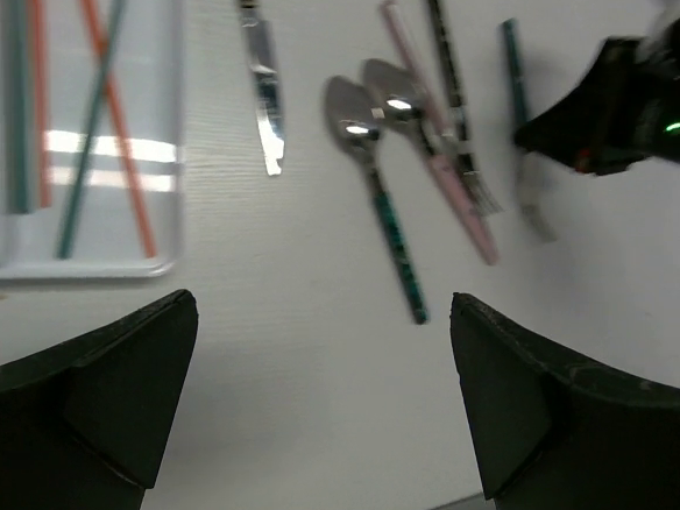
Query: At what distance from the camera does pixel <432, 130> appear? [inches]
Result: 15.4 inches
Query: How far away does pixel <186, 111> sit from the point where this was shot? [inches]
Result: 12.0 inches
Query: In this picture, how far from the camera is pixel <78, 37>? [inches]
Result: 10.9 inches
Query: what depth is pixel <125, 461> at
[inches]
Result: 4.0 inches
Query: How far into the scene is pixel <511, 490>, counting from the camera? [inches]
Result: 3.8 inches
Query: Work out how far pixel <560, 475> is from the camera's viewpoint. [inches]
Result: 2.9 inches
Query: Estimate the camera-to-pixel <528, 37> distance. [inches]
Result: 17.4 inches
